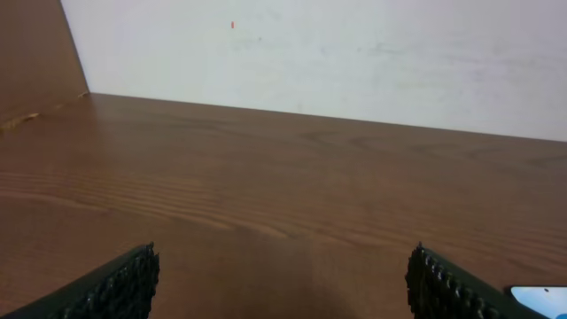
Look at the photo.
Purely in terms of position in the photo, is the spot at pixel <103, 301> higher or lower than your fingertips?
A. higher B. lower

B. lower

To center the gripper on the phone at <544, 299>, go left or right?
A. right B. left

A. right

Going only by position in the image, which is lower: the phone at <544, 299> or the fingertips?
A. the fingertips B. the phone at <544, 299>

B. the phone at <544, 299>

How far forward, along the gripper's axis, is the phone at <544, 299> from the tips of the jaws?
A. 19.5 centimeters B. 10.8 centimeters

B. 10.8 centimeters

